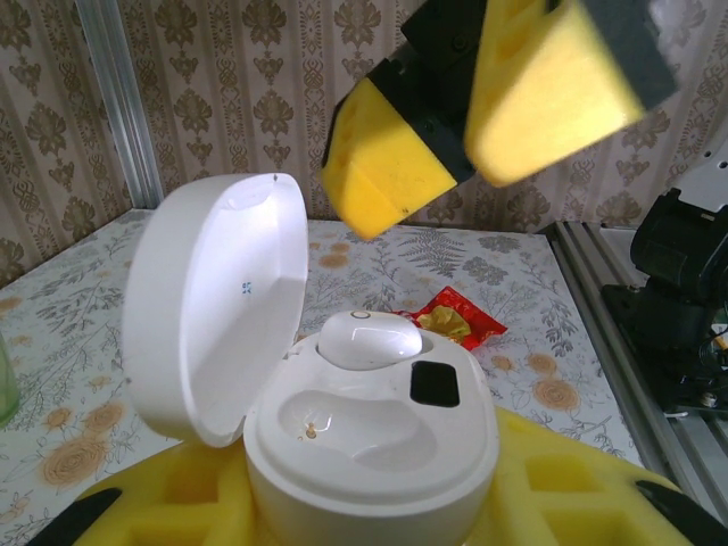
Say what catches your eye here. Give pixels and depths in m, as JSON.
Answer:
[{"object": "white round plastic charging case", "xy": [370, 438], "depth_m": 0.066}]

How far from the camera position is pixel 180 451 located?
70 mm

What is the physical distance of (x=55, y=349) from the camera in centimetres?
45.2

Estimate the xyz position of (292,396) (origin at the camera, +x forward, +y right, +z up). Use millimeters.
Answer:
(72, -12, -20)

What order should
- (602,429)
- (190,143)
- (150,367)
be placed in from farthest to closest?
(190,143), (602,429), (150,367)

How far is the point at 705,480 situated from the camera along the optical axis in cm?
32.4

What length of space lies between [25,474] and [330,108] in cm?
58.8

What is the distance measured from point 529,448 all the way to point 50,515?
14.28 inches

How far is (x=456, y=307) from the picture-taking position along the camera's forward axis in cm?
48.8

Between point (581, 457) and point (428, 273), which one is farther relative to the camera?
point (428, 273)

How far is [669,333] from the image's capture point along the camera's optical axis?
1.374ft

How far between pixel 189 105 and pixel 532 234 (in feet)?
1.964

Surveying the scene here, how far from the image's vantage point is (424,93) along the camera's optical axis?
187 mm

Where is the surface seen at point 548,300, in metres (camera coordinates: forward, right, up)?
(0.528, 0.216, -0.032)

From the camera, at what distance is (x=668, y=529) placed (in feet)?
0.170

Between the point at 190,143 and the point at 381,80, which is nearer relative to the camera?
the point at 381,80

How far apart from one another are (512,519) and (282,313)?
6.0 cm

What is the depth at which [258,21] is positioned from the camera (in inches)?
25.69
